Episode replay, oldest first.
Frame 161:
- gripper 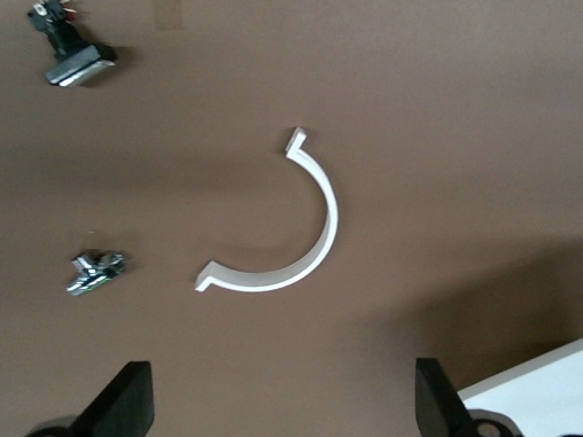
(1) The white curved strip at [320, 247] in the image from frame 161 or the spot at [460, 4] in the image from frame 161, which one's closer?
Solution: The closer one is the spot at [460, 4] in the image from frame 161.
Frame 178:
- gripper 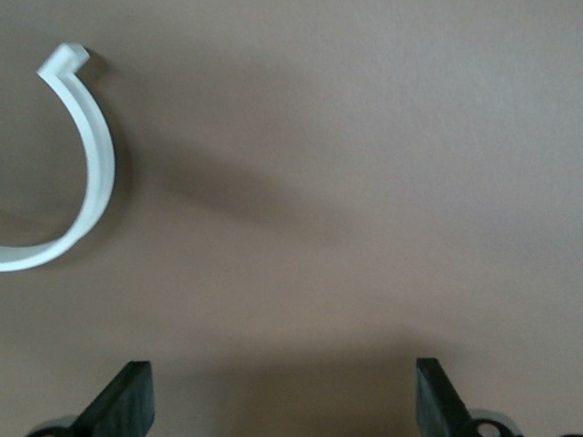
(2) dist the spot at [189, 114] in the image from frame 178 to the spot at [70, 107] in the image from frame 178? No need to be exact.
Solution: Roughly 72 mm.
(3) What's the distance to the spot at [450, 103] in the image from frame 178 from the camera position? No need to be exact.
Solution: 299 mm from the camera.
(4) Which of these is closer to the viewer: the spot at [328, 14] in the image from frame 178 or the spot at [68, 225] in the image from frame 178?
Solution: That would be the spot at [328, 14] in the image from frame 178.
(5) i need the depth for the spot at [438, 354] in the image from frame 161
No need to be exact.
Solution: About 551 mm.
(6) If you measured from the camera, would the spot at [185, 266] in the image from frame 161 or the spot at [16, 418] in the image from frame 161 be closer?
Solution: The spot at [185, 266] in the image from frame 161 sits closer.
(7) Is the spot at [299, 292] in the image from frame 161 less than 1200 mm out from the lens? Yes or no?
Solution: Yes
